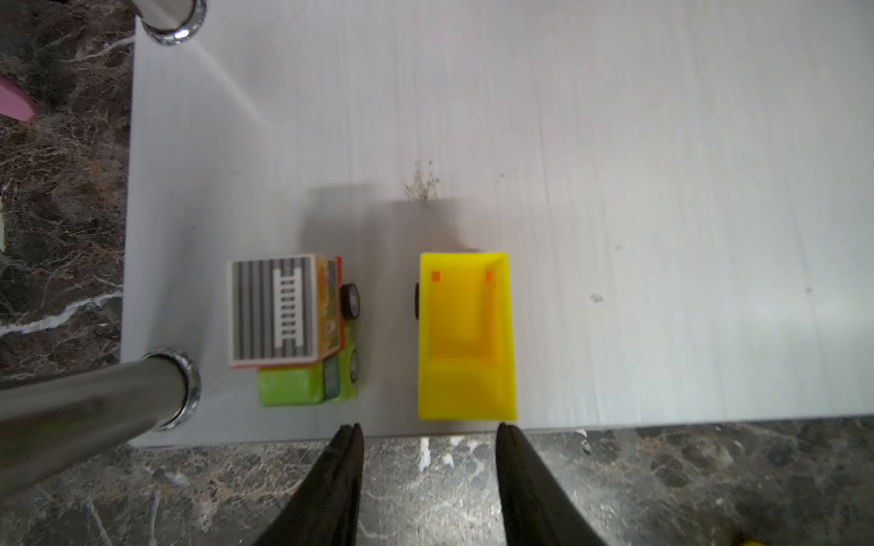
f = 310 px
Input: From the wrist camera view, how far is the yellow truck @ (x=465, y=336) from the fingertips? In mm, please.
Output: 33 mm.
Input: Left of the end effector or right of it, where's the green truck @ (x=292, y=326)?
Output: The answer is left.
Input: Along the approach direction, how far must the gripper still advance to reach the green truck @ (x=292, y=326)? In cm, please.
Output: 0.6 cm more.
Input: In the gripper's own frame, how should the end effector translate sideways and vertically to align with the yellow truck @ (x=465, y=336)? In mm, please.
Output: You'd move 10 mm right and 30 mm up.
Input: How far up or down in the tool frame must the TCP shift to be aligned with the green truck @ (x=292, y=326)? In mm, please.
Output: Shift 35 mm up.
